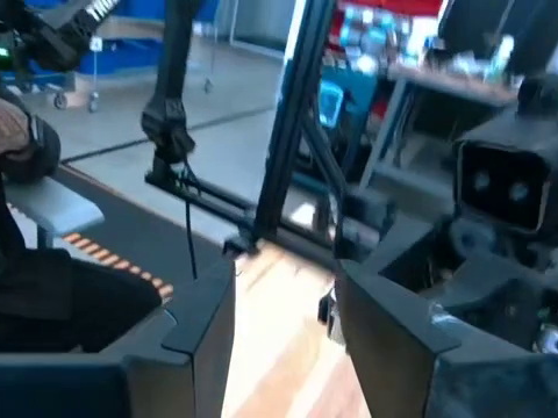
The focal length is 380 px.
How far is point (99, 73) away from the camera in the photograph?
3088 millimetres

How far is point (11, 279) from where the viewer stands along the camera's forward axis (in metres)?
0.584

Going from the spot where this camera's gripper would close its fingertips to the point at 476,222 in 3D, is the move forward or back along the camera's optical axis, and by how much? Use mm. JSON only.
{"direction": "forward", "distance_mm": 90}

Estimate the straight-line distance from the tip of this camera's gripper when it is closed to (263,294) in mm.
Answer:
447

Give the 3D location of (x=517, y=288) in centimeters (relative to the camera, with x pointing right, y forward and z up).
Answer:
(9.9, 16.4, -3.3)

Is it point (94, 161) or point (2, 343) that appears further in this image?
point (94, 161)

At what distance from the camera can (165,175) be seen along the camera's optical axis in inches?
28.72

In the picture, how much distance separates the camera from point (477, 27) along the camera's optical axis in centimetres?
305.4

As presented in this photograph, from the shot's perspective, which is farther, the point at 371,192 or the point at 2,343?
the point at 2,343

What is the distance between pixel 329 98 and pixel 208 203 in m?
1.747

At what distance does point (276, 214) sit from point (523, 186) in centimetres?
47.4

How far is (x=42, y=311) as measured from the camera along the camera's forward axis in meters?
0.586

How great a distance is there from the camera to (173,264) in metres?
1.687

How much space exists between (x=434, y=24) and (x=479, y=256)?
2309 mm

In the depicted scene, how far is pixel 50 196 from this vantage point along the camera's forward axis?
2.231 feet

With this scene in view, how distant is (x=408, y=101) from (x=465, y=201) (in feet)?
7.989

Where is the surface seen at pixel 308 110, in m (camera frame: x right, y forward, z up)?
(0.041, 0.549, 0.142)

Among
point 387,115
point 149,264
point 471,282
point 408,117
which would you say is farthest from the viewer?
point 408,117

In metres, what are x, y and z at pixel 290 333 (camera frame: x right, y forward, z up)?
(0.013, 0.490, -0.162)

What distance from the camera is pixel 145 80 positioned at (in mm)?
3828

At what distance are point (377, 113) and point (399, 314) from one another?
246.1 centimetres

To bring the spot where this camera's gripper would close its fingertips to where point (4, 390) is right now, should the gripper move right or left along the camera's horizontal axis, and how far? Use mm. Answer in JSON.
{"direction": "left", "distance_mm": 28}

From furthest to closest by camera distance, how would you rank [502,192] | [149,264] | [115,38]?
[115,38]
[149,264]
[502,192]

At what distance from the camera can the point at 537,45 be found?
2919mm

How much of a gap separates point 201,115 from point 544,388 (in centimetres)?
373.6

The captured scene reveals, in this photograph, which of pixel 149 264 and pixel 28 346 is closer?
pixel 28 346

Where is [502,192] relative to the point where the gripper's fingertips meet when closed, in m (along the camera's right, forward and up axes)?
(0.108, 0.084, 0.027)
